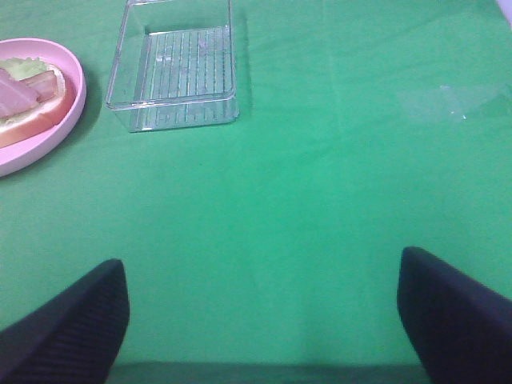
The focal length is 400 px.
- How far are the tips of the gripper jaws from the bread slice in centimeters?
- 40.8 cm
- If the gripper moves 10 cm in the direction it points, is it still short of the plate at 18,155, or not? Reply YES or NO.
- YES
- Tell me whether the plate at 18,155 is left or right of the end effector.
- Left
